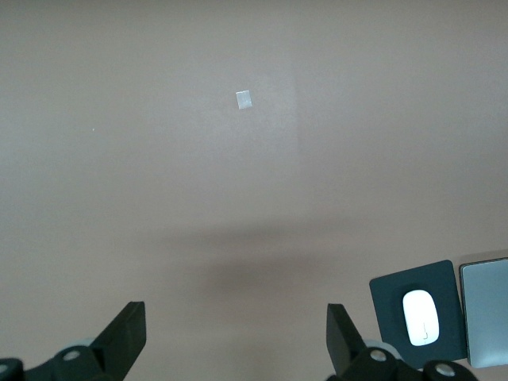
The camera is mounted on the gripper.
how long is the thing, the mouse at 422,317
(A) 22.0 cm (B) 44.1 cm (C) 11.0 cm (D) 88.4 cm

C

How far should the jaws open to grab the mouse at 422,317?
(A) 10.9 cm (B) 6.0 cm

B

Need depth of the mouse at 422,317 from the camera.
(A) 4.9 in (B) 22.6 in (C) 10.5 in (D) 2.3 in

B

